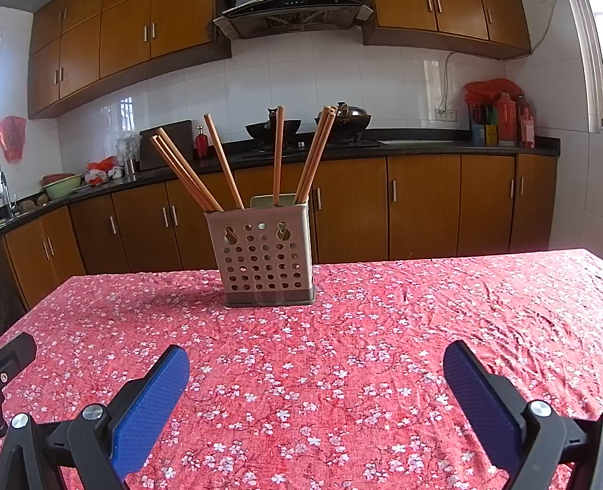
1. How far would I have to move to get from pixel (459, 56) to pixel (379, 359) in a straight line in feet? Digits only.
7.3
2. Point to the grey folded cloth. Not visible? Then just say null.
null
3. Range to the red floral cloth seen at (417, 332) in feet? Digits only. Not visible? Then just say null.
1.1
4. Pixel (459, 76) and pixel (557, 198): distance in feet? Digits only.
3.4
